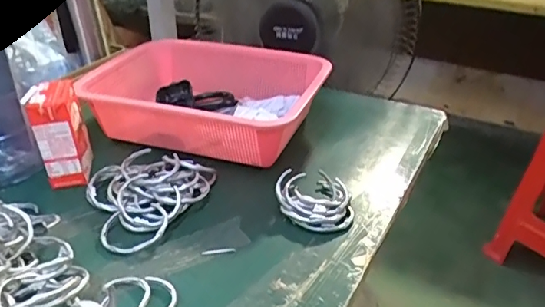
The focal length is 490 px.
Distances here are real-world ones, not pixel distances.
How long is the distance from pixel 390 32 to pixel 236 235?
1.412ft

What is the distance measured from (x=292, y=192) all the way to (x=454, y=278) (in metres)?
1.00

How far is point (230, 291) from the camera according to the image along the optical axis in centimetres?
42.7

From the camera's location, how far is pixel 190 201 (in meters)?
0.51

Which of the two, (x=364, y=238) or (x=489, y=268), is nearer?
(x=364, y=238)

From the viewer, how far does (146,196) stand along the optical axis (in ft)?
1.69

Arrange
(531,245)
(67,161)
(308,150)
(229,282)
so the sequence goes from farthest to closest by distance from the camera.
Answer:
(531,245) > (308,150) > (67,161) > (229,282)

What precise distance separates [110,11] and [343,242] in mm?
1874

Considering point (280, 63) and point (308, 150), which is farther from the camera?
point (280, 63)

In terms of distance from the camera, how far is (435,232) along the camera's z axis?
4.459 feet

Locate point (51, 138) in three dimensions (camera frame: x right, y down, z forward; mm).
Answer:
(-239, -16, 524)

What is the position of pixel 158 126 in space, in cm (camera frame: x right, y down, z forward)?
(-13.9, -3.3, 59.1)

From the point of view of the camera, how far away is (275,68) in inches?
26.98

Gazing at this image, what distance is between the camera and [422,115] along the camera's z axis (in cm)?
66.3

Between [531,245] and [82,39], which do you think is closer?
[82,39]

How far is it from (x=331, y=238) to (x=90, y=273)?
228 mm

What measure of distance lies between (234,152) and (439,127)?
0.28 metres

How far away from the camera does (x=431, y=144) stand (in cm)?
63.8

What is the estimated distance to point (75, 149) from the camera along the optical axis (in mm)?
542

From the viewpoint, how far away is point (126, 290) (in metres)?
0.43

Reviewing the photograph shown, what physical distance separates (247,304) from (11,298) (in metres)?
0.19

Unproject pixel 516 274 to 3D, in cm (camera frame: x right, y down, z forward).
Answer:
(70.7, 35.1, 140.7)

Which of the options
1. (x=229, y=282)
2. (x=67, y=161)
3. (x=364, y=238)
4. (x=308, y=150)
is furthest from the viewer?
(x=308, y=150)
